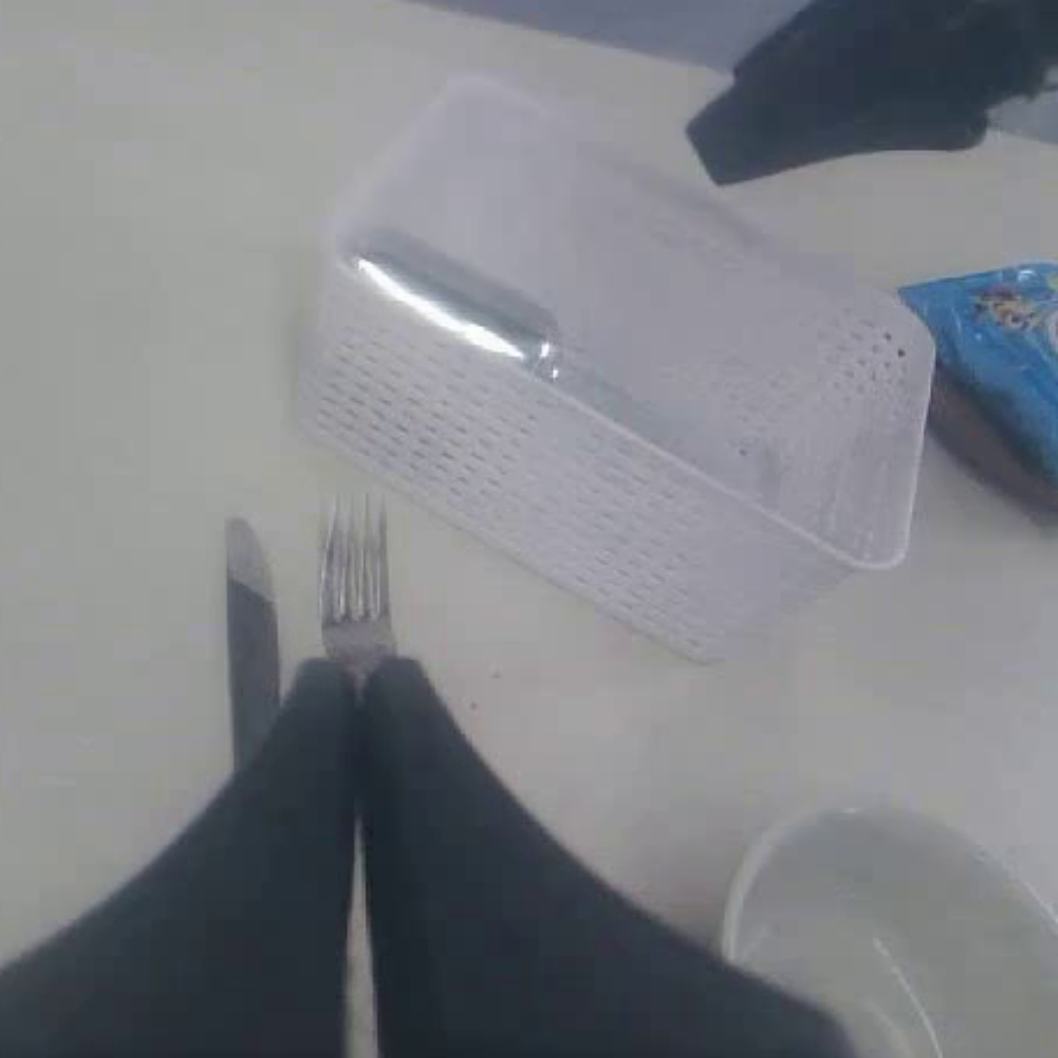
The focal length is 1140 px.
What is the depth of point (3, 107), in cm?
50.0
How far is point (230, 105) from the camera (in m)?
0.555
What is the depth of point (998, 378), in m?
0.611
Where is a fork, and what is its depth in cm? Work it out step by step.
Pixel: (355, 589)
Opposite edges: (320, 587), (387, 582)
Size in pixels = sqrt((387 - 320)**2 + (587 - 582)**2) = 67 px
Actual size ~ 2.5 cm
Distance = focal length * actual size / size in pixels = 1140 * 2.5 / 67 = 42.5 cm
